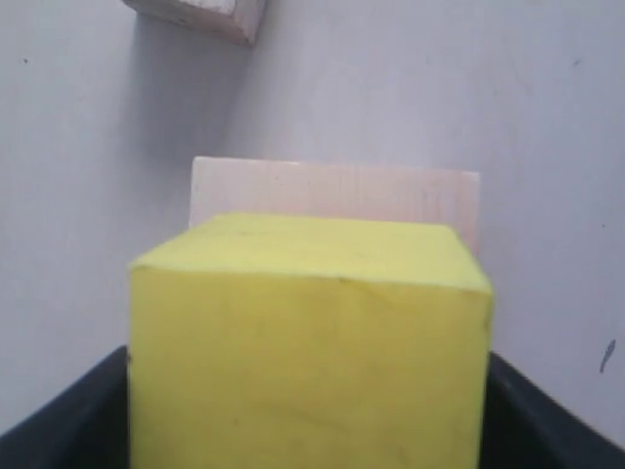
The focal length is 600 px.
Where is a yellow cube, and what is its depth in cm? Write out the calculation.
Pixel: (310, 350)
Endpoints: (130, 382), (483, 382)
Size in pixels = 483 − 130 = 353 px
Real size ≈ 5.1 cm
Depth = focal length × real size / size in pixels = 600 × 5.1 / 353 = 8.7 cm
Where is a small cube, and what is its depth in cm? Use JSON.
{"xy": [220, 1], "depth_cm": 18.7}
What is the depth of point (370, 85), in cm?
23.6
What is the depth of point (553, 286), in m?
0.239
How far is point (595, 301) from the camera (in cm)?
23.9
